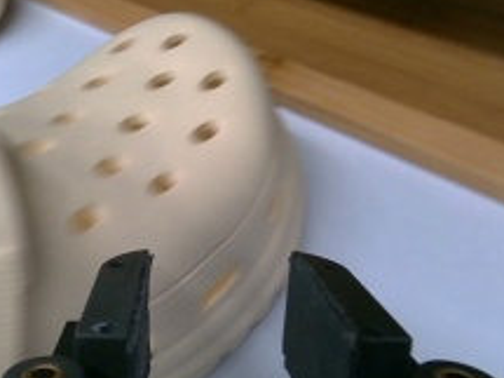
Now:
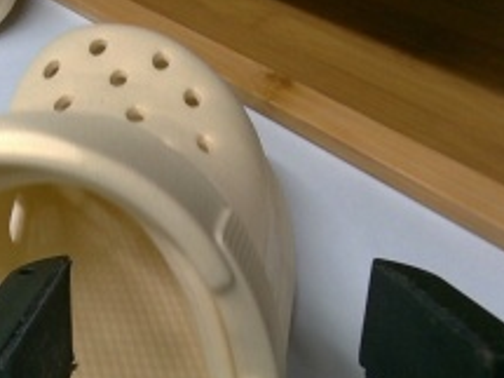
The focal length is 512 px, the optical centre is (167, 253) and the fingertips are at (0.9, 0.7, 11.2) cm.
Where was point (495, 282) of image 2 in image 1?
[500, 238]
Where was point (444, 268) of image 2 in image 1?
[448, 229]
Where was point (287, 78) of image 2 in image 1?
[278, 58]
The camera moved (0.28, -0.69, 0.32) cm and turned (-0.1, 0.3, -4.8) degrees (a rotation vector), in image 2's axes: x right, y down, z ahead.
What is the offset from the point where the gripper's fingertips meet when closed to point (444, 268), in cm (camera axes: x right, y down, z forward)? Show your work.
Match in image 1: (448, 229)
Lens distortion: small, but the point shifts too little to triangulate reliably
Estimated depth ≈ 19.1 cm
Right of the camera = (x − centre x) × depth / focal length = (444 − 167) × 19.1 / 512 = 10.3 cm
Down from the camera = (y − centre y) × depth / focal length = (268 − 253) × 19.1 / 512 = 0.6 cm
From the fingertips = (right, down, depth) − fingertips = (10.3, 0.6, 19.1) − (0.9, 0.7, 11.2) = (9.4, -0.1, 7.9) cm
Would the fingertips close on that exact spot? no
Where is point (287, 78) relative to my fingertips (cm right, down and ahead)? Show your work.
Match in image 1: (278, 58)
Lens distortion: small, but the point shifts too little to triangulate reliably
Estimated depth ≈ 24.6 cm
Right of the camera = (x − centre x) × depth / focal length = (287 − 167) × 24.6 / 512 = 5.8 cm
Down from the camera = (y − centre y) × depth / focal length = (78 − 253) × 24.6 / 512 = -8.4 cm
From the fingertips = (right, down, depth) − fingertips = (5.8, -8.4, 24.6) − (0.9, 0.7, 11.2) = (4.9, -9.1, 13.4) cm
Would the fingertips close on that exact spot? no
